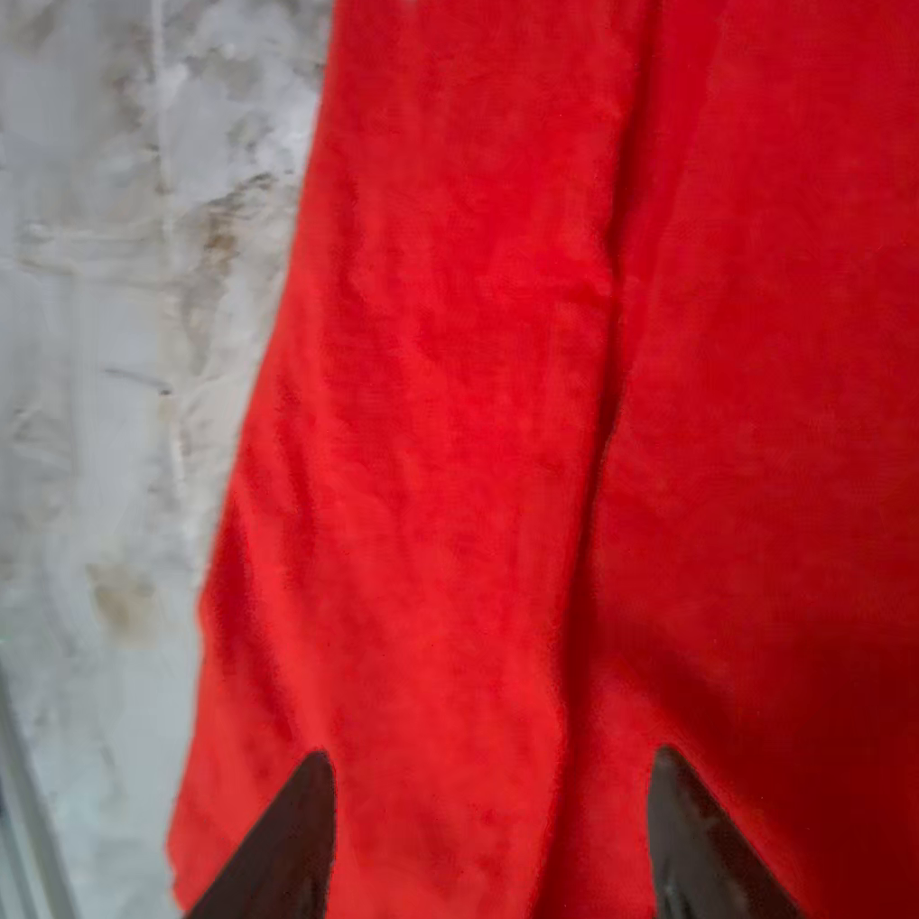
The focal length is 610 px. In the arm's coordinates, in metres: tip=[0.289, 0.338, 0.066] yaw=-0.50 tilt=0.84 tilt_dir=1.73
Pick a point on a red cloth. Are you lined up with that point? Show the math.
Red cloth: at (807, 427)
Going straight down, the gripper lands at: (592, 718)
Error right in the picture ≈ 0.044 m
Error up in the picture ≈ 0.053 m
Picture right, in the arm's axes = (cos(yaw), sin(yaw)) = (cos(-0.50), sin(-0.50)) = (0.878, -0.479)
Picture up, in the arm's axes = (-sin(yaw), cos(yaw)) = (0.479, 0.878)
Move = error right × picture right + error up × picture up = 0.044 × (0.878, -0.479) + 0.053 × (0.479, 0.878) = (0.064, 0.025) m
Goal = tip + move = (0.289, 0.338) + (0.064, 0.025) = (0.353, 0.363) m
Distance to move = √(0.064² + 0.025²) = 0.069 m
Lined up (within 0.02 m)? 0.069 ≥ 0.02, so no
